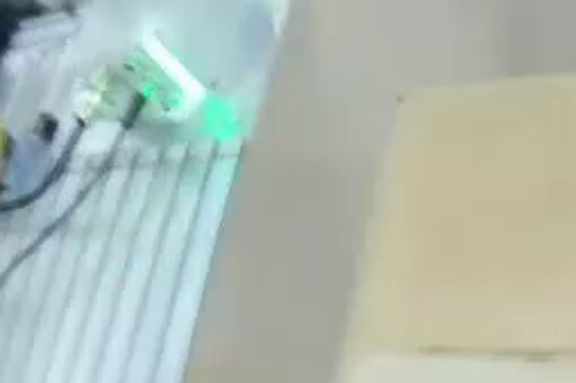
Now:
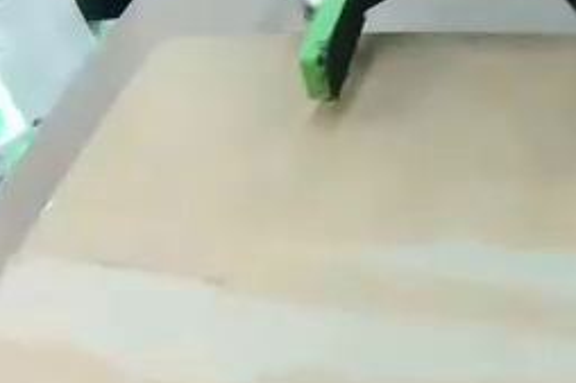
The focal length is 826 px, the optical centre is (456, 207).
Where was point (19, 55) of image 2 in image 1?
[185, 30]
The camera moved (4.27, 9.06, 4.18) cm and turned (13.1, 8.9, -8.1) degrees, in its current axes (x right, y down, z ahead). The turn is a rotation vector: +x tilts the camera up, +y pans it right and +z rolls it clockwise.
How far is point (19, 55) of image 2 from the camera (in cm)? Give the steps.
Same point in image 1: (185, 30)
Lens distortion: too large to triangulate
Depth ~ 66.3 cm
